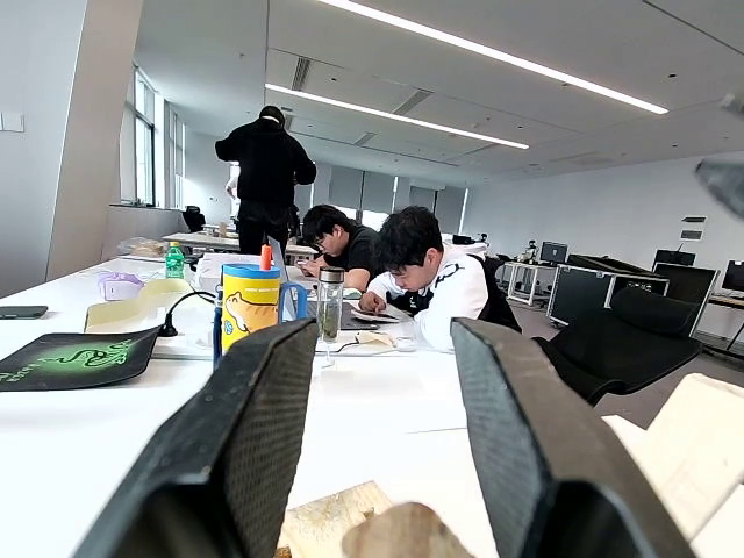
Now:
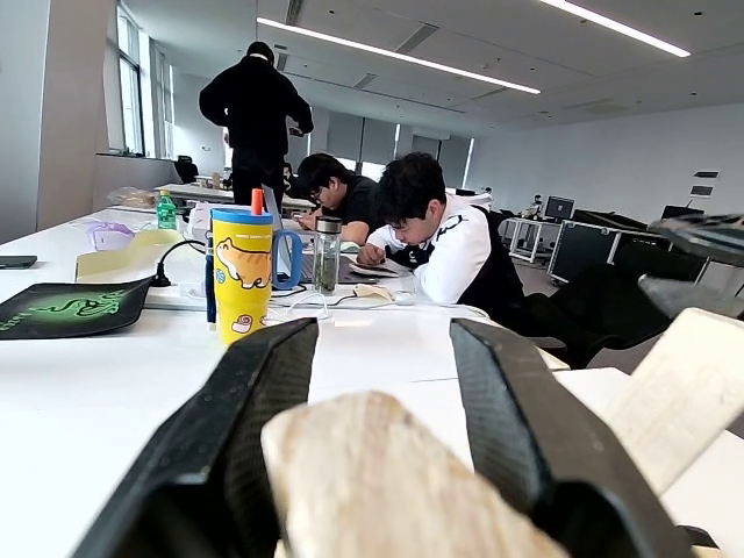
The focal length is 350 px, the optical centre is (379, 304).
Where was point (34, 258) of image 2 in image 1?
[45, 308]
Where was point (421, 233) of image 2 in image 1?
[420, 279]
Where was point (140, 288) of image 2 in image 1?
[147, 338]
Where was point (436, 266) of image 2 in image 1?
[435, 312]
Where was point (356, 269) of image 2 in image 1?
[358, 315]
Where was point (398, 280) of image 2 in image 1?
[399, 326]
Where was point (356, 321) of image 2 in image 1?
[358, 368]
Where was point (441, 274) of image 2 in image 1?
[440, 321]
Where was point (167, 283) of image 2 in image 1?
[175, 333]
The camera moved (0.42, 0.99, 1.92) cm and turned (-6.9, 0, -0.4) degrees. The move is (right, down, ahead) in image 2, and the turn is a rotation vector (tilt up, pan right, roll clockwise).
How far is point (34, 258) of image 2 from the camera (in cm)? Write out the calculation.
Same point in image 1: (45, 308)
Lens distortion: small
Corrected for the turn = (45, 308) rotated by (6.9, 0, 0.4) degrees = (43, 263)
Parallax in x = 43 - 34 = 9 px, too small to triangulate
Depth by eye ~ 81.3 cm
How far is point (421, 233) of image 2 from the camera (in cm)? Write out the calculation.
Same point in image 1: (420, 279)
Lens distortion: small
Corrected for the turn = (420, 279) rotated by (6.9, 0, 0.4) degrees = (421, 236)
Parallax in y = 236 - 233 = 3 px, too small to triangulate
Depth by eye ~ 103.4 cm
